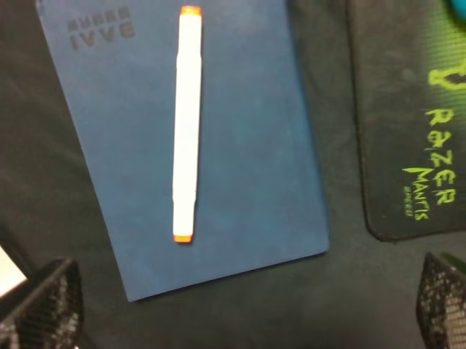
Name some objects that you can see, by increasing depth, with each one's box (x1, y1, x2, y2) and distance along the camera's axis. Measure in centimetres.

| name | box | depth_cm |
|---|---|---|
| white marker pen | [173, 6, 202, 243] | 29.1 |
| blue notebook | [38, 0, 328, 300] | 31.6 |
| black green mouse pad | [349, 0, 466, 241] | 31.6 |

